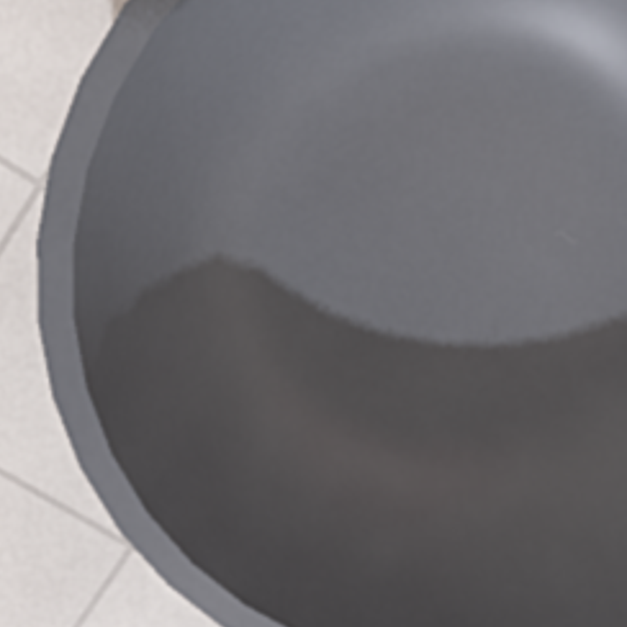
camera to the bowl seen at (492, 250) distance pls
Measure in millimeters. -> ~101 millimeters
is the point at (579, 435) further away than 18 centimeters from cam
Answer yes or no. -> No
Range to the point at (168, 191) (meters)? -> ~0.09 meters
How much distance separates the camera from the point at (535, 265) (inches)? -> ~4 inches
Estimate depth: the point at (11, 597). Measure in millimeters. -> ~111 millimeters
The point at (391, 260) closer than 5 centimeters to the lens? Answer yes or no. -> No
